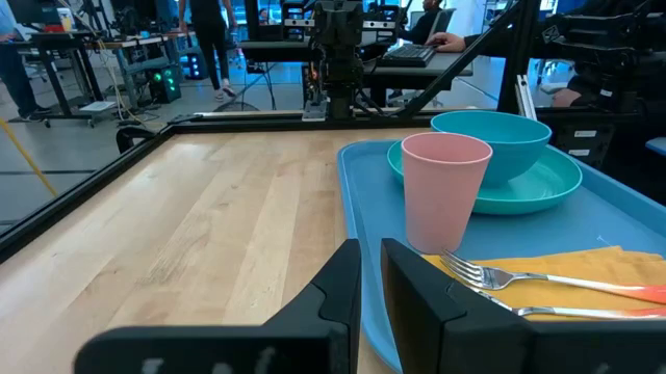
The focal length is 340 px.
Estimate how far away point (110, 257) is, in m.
0.36
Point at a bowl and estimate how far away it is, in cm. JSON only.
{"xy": [523, 150], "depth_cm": 41.2}
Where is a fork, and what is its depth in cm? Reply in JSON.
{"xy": [491, 278], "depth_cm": 30.8}
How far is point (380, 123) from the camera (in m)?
0.75
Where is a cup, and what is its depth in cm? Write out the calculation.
Position in the image: (435, 204)
Opposite edges: (405, 192), (477, 192)
Span in pixels = 477 - 405 = 72 px
Real span: about 6.7 cm
Depth = focal length * real span / span in pixels = 340 * 6.7 / 72 = 31.6 cm
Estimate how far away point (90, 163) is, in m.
2.96
